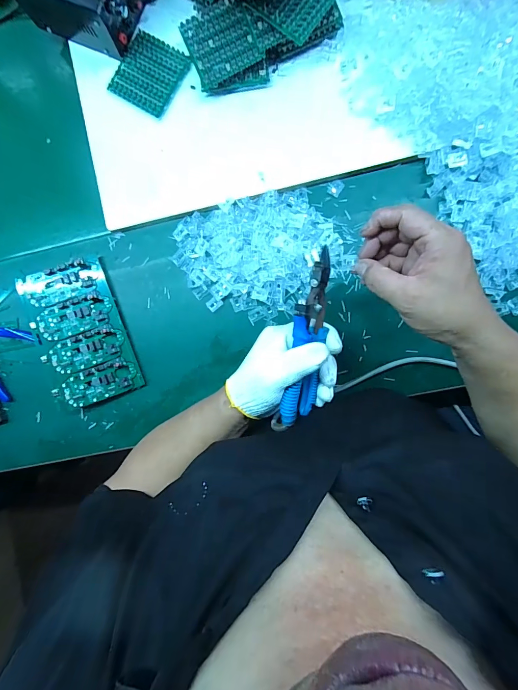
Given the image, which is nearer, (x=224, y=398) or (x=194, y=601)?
(x=194, y=601)

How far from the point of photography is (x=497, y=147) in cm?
39.1

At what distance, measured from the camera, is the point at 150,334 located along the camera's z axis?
46.9 cm

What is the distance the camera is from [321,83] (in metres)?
0.434

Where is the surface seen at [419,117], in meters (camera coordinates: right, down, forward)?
(0.190, -0.269, 0.405)

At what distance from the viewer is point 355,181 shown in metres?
0.447

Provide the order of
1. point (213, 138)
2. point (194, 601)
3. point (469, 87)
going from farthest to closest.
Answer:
point (213, 138), point (469, 87), point (194, 601)

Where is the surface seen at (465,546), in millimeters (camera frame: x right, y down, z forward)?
(122, 118, 201)

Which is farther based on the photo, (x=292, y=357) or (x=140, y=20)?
(x=140, y=20)

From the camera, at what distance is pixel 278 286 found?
44.2 cm

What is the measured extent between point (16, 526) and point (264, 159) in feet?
3.677

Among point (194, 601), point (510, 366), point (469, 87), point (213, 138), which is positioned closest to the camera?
point (194, 601)

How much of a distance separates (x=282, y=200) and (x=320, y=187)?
0.054 m

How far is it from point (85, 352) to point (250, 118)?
0.376 metres

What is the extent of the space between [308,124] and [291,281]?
20.3cm

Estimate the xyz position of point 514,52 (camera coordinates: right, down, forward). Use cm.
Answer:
(27.6, -31.7, 37.0)

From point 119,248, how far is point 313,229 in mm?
262

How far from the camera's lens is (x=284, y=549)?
0.214 meters

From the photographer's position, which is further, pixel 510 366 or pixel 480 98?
pixel 480 98

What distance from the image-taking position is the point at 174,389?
0.472m

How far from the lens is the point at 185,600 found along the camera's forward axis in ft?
0.652

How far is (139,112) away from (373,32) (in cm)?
30.4

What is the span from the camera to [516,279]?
43.0 cm
